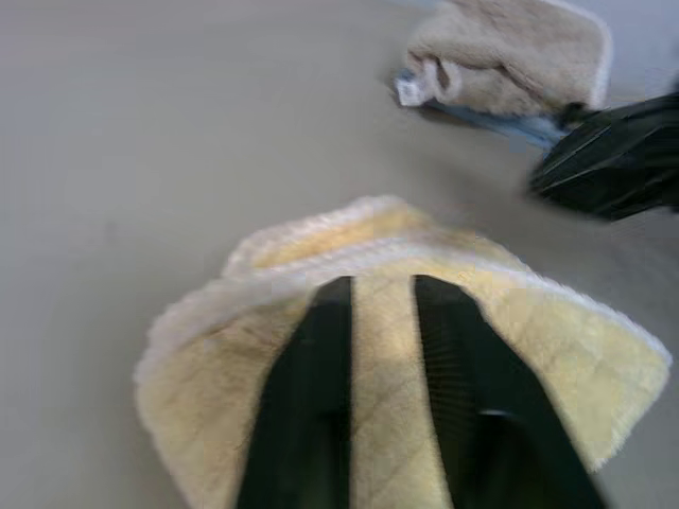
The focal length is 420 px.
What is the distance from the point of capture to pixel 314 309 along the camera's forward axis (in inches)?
3.29

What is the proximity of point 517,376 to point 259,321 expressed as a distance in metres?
0.08

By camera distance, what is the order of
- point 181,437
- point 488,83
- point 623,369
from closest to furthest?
point 181,437
point 623,369
point 488,83

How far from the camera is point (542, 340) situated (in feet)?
0.47

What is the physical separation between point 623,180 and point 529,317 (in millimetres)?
55

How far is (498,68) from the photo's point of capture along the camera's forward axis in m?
0.29

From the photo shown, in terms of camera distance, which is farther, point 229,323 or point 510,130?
point 510,130

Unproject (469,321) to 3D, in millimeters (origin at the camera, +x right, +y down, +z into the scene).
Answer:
(23, 12, 75)

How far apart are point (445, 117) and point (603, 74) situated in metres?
0.11

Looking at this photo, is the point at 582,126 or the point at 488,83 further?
the point at 488,83

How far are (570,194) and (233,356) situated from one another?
10.7 centimetres

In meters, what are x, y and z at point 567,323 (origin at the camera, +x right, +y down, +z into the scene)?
(0.082, 0.024, 0.150)

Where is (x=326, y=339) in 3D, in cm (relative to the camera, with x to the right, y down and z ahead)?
(-0.2, 1.4, 7.2)

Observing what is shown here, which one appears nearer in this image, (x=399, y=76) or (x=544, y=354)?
(x=544, y=354)

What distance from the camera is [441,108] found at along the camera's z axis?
0.34m

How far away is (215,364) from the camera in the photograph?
11.2 centimetres

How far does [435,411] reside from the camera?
0.08 meters

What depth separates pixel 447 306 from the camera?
0.08 m

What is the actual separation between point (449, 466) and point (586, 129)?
11.2cm

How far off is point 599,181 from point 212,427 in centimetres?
12.6

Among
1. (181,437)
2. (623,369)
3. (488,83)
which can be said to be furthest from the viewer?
(488,83)

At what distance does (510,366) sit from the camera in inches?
2.65

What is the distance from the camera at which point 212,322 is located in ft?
0.40
